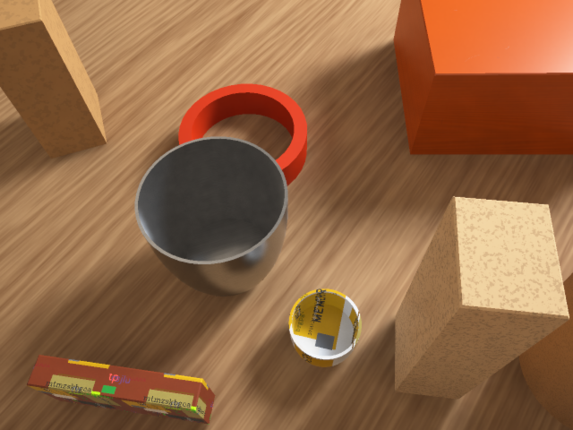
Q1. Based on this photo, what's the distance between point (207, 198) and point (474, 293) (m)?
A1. 0.200 metres

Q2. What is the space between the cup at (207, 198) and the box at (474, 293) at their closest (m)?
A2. 0.074 metres

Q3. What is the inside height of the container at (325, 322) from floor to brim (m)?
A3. 0.019 metres

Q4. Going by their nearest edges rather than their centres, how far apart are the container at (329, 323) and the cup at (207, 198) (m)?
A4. 0.024 metres

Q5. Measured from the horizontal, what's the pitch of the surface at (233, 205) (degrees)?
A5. 72 degrees

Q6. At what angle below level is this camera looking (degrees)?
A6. 59 degrees

